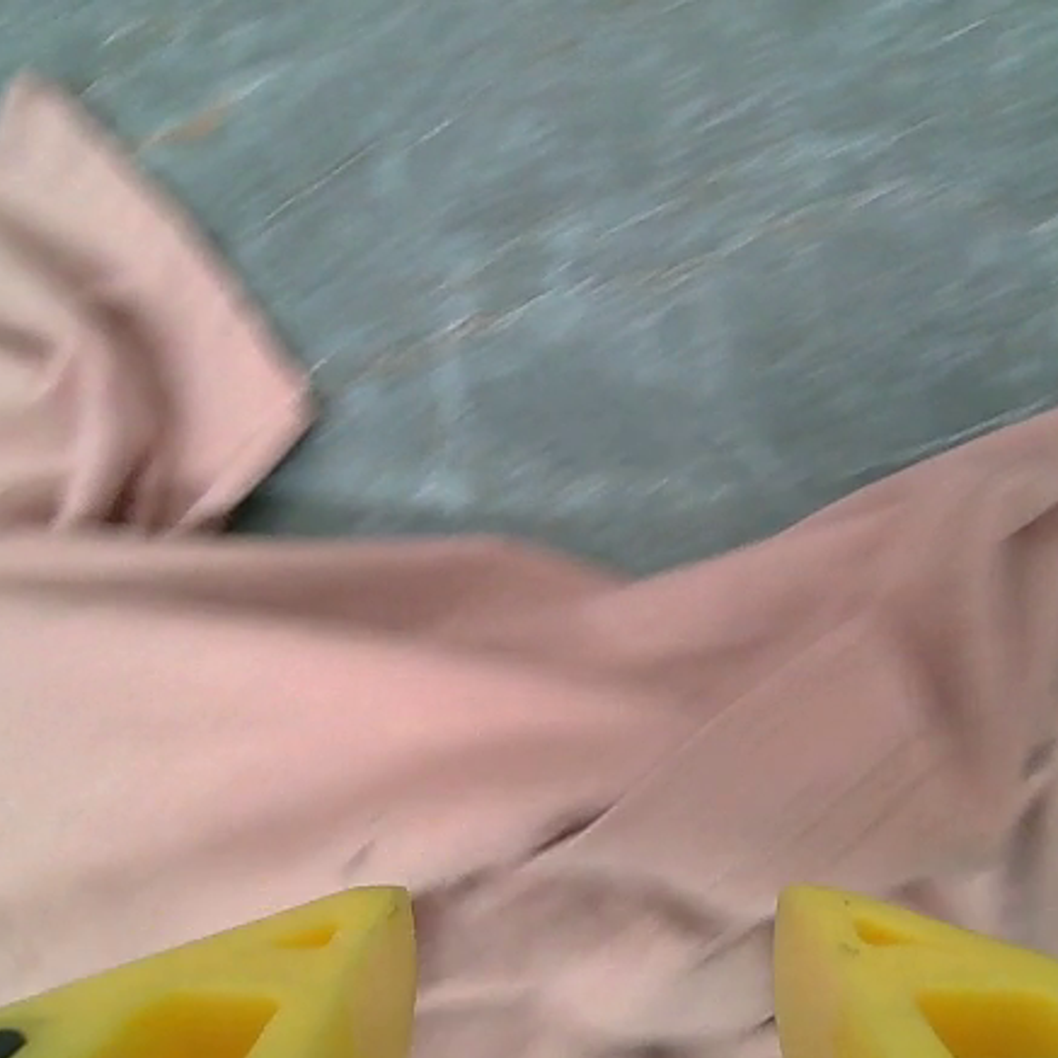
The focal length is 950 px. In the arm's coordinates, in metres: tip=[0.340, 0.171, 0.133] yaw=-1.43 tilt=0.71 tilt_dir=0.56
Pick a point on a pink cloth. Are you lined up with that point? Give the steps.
Pink cloth: pixel (110, 732)
Going straight down, the gripper lands at: (724, 859)
Offset right in the image ≈ -0.134 m
Offset up in the image ≈ 0.022 m
Image right, in the arm's axes = (cos(yaw), sin(yaw)) = (cos(-1.43), sin(-1.43)) = (0.140, -0.990)
Image up, in the arm's axes = (-sin(yaw), cos(yaw)) = (0.990, 0.140)
Move = offset right × image right + offset up × image up = -0.134 × (0.140, -0.990) + 0.022 × (0.990, 0.140) = (0.003, 0.136) m
Target = tip + move = (0.340, 0.171) + (0.003, 0.136) = (0.343, 0.307) m
Distance to move = √(0.003² + 0.136²) = 0.136 m
Lined up (within 0.02 m)? 0.136 ≥ 0.02, so no
